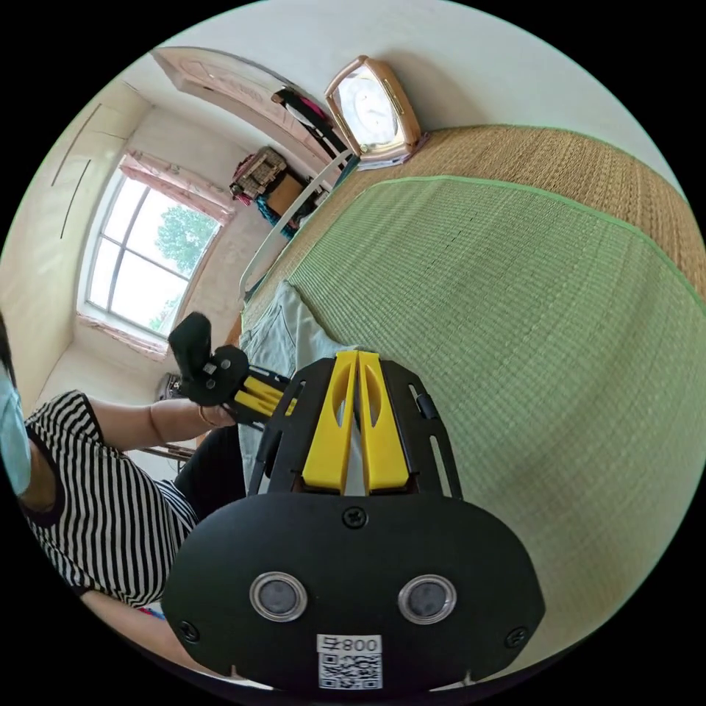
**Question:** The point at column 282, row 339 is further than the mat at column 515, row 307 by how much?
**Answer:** Approx. 0.274 m.

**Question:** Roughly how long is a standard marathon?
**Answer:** About 42.2 kilometres

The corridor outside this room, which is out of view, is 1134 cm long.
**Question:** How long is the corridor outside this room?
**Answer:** 1134 cm

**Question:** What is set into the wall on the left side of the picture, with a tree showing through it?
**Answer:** A window

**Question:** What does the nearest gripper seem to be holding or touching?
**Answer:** Its yellow fingers are closed and seem to be on a pale grey-blue piece of clothing.

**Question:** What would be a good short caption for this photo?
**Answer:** Handling clothes with grippers in a bedroom

